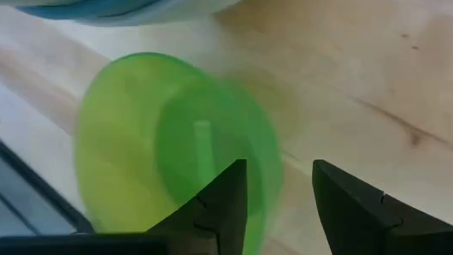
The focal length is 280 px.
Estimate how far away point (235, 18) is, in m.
0.15
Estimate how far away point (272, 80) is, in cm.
14.6
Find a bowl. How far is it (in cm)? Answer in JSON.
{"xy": [173, 150], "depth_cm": 18.1}
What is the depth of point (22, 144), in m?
0.27
